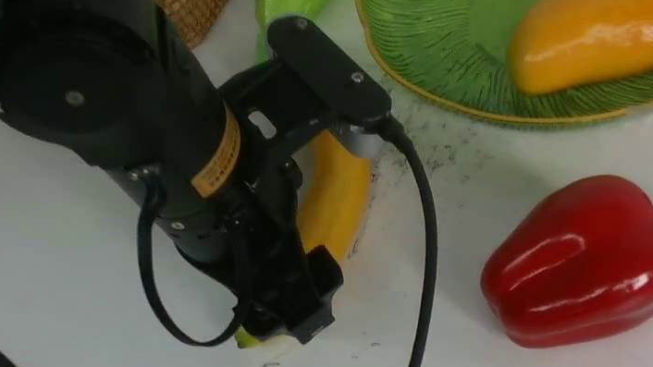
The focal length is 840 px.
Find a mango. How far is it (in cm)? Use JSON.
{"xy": [611, 25], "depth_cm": 47.5}
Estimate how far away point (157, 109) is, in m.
0.291
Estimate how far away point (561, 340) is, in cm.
42.8
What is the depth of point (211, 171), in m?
0.334
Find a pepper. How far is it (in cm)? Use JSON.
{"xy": [586, 270], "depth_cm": 39.9}
